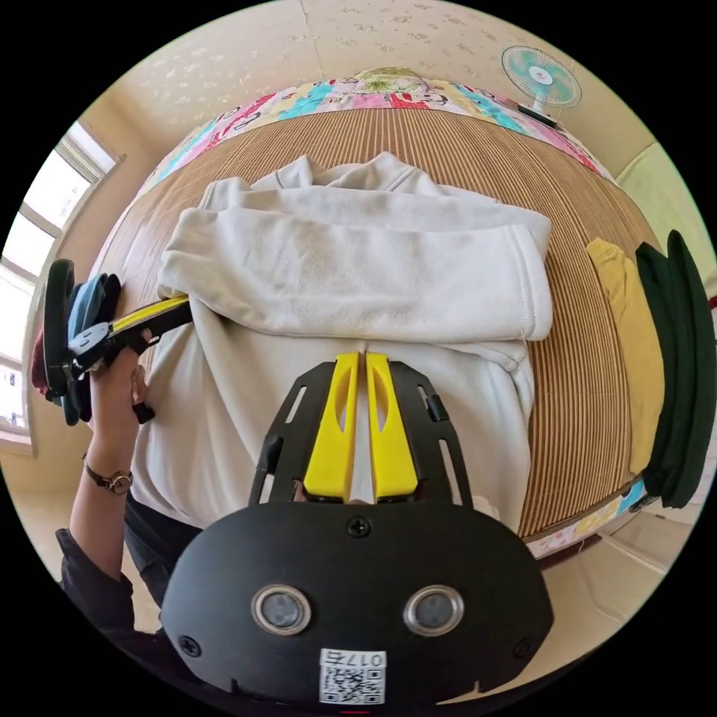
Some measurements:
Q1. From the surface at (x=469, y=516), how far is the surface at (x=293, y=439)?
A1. Straight line: 6.4 cm.

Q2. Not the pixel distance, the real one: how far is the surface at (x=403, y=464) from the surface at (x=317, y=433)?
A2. 3.4 cm or so.

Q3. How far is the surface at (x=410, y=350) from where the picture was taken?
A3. Estimated at 13.9 cm.

